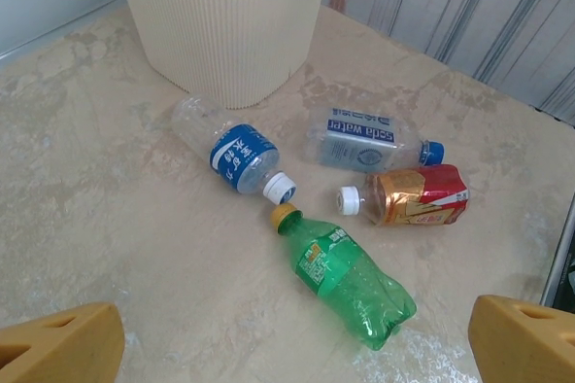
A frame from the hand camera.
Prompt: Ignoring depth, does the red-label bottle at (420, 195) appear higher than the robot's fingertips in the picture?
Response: Yep.

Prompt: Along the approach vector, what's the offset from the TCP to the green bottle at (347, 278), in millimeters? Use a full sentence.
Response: Measured along the approach axis, the fingertips are short of the green bottle at (347, 278) by 186 mm.

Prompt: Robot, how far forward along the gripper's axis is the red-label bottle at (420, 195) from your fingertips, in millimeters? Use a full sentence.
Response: The red-label bottle at (420, 195) lies ahead of the gripper tips, along the gripper axis, by 267 mm.

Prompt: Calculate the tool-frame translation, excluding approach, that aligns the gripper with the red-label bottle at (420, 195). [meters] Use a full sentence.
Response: To line the gripper up with the red-label bottle at (420, 195) in its own frame, it should move 0.129 m right and 0.113 m down.

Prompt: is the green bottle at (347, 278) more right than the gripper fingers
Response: Yep.

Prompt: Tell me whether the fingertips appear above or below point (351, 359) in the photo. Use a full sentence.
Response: The fingertips appear above point (351, 359) in the photo.

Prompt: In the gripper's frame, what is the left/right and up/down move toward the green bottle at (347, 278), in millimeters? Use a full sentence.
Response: To center the green bottle at (347, 278) on the tool axis, the gripper moves 48 mm right and 149 mm down.

